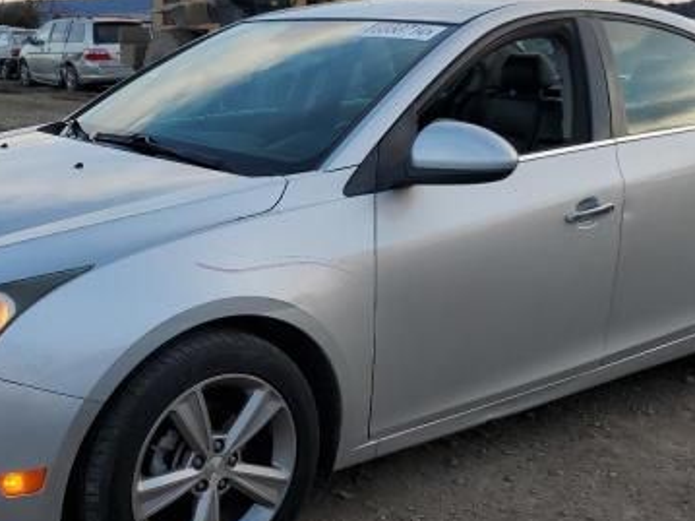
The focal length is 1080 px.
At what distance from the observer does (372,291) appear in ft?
10.1

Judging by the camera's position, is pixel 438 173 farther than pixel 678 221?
No

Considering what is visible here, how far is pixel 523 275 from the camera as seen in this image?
136 inches

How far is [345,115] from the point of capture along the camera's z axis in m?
3.33

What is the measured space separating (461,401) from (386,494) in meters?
0.41

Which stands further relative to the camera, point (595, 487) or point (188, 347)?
point (595, 487)

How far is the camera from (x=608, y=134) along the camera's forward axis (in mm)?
3834

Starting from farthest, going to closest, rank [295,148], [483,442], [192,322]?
1. [483,442]
2. [295,148]
3. [192,322]

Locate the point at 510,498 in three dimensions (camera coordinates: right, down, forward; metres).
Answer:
(0.53, 0.78, 3.54)

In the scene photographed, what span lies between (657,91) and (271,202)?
1.85 metres

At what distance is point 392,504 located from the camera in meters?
3.45

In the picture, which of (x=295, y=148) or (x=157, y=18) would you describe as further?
(x=157, y=18)

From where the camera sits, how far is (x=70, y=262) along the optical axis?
2596 millimetres

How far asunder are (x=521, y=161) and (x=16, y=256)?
171cm

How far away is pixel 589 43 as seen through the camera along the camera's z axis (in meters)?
3.91

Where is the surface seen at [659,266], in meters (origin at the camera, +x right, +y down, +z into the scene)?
(1.12, 0.02, 3.97)

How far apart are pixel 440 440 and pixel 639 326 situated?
0.83 meters

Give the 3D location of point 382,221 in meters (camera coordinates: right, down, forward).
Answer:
(0.10, -0.11, 3.11)

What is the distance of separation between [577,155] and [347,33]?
2.95 feet

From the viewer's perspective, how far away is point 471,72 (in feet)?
11.6

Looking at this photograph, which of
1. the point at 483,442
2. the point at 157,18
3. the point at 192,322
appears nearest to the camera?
the point at 192,322

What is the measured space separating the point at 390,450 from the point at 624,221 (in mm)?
1186

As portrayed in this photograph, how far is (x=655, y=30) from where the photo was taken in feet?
13.9
